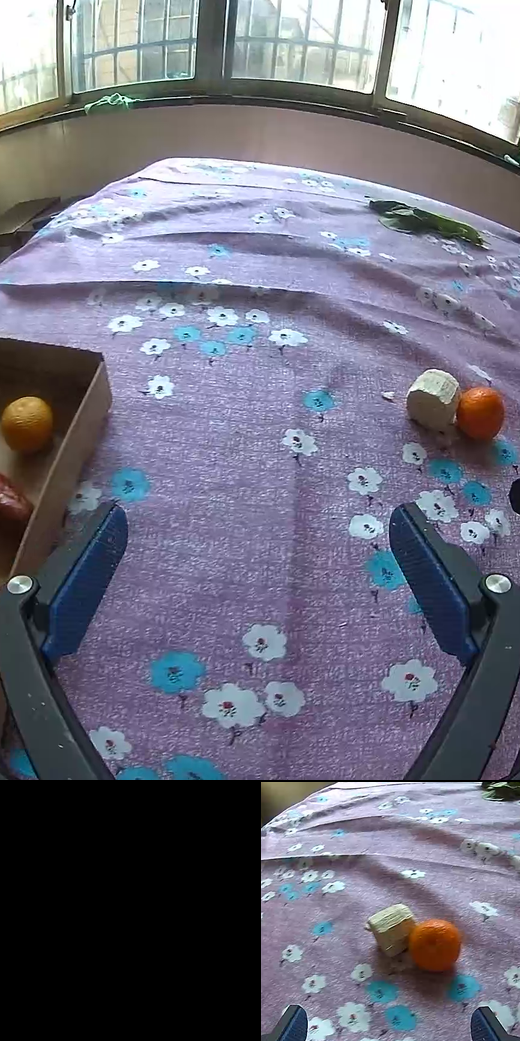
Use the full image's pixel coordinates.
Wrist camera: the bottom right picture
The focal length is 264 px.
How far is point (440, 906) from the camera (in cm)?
22.4
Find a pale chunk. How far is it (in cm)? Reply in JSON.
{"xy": [393, 929], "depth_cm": 18.9}
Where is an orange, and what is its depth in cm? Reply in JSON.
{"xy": [434, 944], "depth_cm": 17.7}
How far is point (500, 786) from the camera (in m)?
0.367
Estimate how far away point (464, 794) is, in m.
0.412
